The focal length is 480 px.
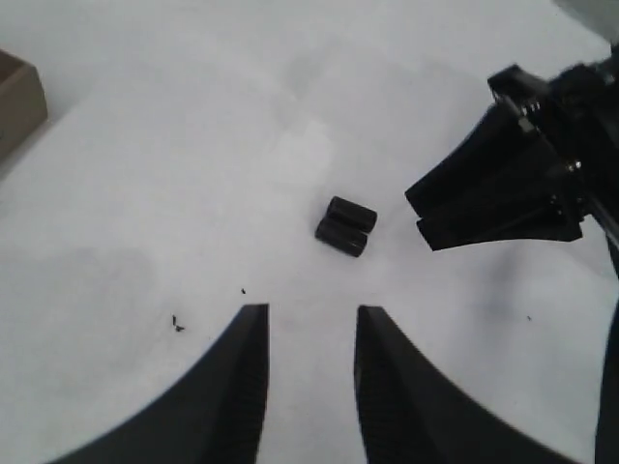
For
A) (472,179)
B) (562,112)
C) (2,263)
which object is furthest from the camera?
(2,263)

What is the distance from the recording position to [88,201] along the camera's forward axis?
30.3 cm

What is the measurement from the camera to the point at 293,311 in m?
0.318

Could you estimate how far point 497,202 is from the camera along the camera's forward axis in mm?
232

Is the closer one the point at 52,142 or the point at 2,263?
the point at 2,263

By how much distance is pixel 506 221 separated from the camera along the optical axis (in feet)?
0.776

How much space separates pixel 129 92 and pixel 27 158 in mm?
84

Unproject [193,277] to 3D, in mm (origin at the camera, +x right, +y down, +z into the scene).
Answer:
(-74, 42, 305)

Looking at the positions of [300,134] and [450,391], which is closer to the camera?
[450,391]

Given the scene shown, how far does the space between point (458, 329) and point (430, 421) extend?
0.305m

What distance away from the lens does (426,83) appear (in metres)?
0.471

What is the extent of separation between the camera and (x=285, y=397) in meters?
0.291

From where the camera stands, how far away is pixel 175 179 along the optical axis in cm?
33.1

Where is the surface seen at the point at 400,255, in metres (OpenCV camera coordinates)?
(0.070, 0.034, 0.369)

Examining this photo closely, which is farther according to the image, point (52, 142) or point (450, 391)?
point (52, 142)

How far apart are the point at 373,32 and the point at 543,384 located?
347 millimetres

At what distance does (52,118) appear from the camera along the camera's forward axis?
31.9cm

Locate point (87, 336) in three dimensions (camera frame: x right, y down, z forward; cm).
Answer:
(-12.4, 7.0, 26.9)

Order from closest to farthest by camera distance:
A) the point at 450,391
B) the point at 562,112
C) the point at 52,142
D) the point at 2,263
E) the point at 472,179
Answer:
the point at 450,391
the point at 562,112
the point at 472,179
the point at 2,263
the point at 52,142

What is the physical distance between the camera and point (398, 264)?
36.5 centimetres

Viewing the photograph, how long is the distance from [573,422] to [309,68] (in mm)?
350

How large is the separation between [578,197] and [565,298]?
23.4cm

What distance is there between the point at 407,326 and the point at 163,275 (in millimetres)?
172
